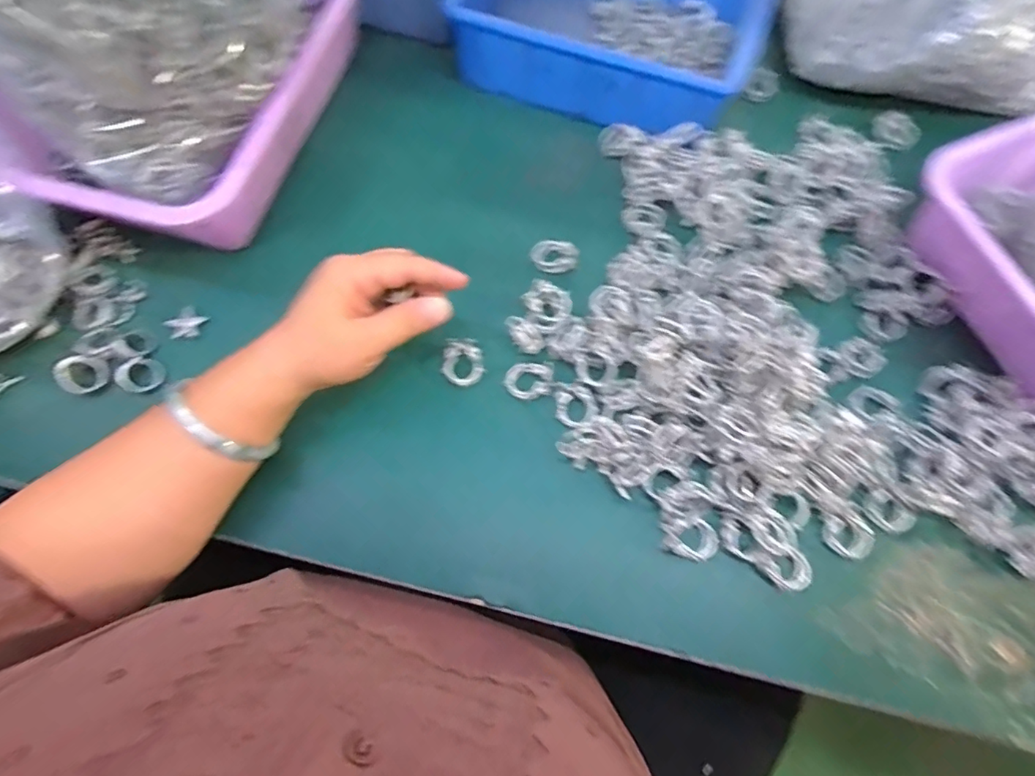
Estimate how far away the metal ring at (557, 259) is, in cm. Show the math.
Edges: (529, 255), (578, 255)
Real size ~ 3.9 cm
Size in pixels = 578 - 529 = 49 px
Focal length ~ 530 px
Distance from the camera = focal length * real size / size in pixels = 530 * 3.9 / 49 = 42.2 cm
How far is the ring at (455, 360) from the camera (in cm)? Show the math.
Edges: (462, 339), (462, 387)
Real size ~ 3.5 cm
Size in pixels = 387 - 339 = 48 px
Distance from the camera = focal length * real size / size in pixels = 530 * 3.5 / 48 = 38.6 cm
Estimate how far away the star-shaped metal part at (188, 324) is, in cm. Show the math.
Edges: (171, 338), (204, 315)
Real size ~ 2.9 cm
Size in pixels = sqrt((204 - 171)**2 + (338 - 315)**2) = 40 px
Distance from the camera = focal length * real size / size in pixels = 530 * 2.9 / 40 = 38.4 cm
